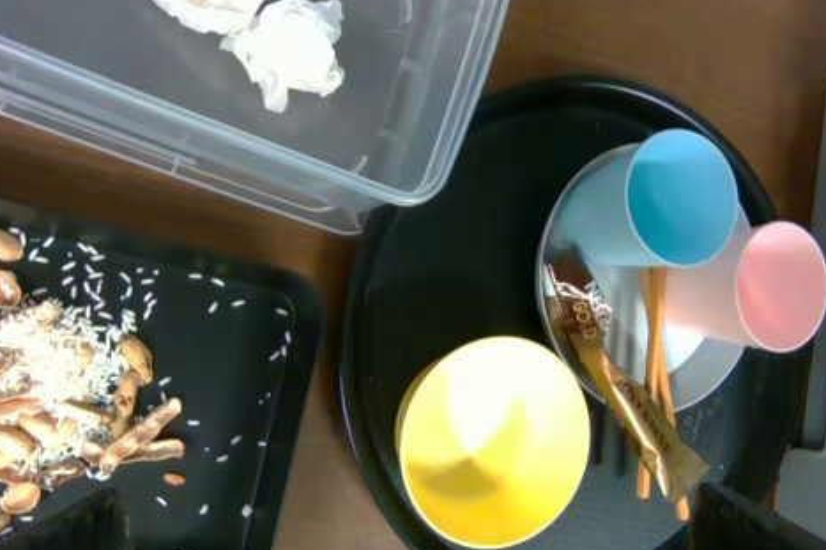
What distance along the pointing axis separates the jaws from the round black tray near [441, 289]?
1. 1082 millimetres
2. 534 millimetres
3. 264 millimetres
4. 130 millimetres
3
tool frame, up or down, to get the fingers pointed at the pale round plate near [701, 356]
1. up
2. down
2
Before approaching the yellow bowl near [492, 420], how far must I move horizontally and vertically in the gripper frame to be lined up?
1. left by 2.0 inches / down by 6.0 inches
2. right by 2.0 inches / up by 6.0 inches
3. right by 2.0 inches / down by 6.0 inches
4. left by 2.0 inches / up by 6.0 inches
3
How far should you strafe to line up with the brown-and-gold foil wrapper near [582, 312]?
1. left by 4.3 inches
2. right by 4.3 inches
2
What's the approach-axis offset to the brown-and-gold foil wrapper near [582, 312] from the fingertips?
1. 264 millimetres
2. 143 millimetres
1
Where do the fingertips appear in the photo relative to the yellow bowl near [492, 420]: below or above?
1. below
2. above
1
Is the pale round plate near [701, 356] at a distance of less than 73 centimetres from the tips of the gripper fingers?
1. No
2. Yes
2
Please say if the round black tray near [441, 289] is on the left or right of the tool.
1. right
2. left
1
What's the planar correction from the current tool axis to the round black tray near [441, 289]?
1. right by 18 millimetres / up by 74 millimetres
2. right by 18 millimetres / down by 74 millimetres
2
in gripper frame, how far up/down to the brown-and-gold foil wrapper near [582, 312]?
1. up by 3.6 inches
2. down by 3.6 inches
2
